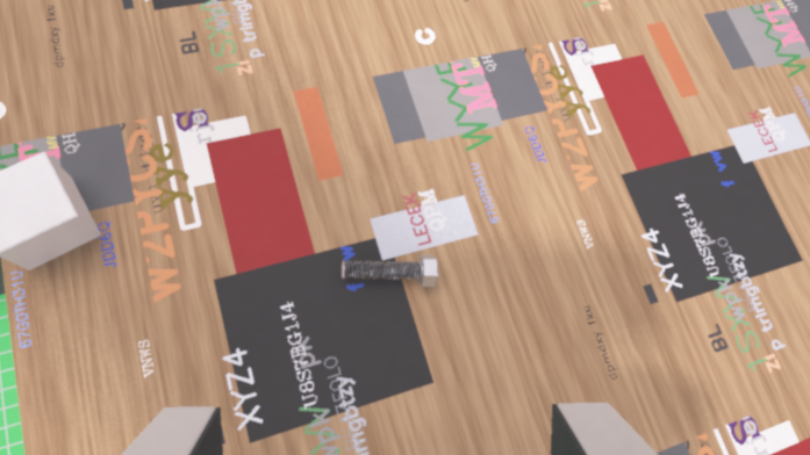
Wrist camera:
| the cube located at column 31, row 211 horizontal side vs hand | Left. |
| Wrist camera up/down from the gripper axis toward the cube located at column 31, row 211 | Up. |
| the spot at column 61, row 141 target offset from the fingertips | Left: 140 millimeters / up: 46 millimeters / forward: 151 millimeters. |
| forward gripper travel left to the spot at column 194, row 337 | 123 millimeters. |
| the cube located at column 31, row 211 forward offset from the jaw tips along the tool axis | 108 millimeters. |
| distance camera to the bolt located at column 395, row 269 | 243 millimeters. |
